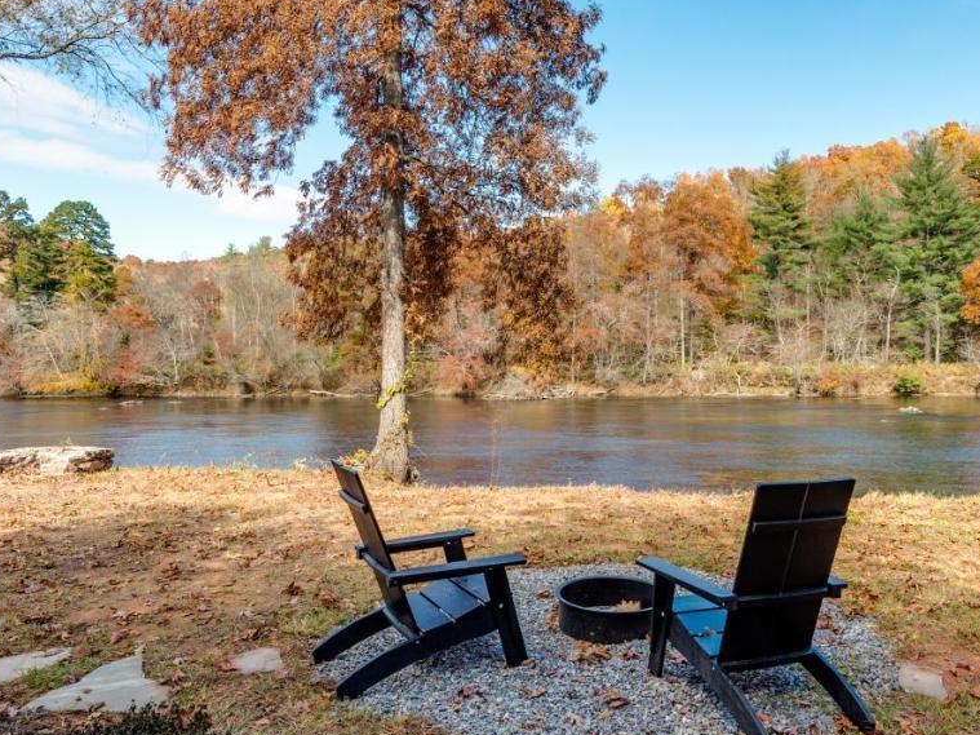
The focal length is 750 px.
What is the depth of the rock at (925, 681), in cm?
360.7
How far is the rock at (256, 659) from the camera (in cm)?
378.3
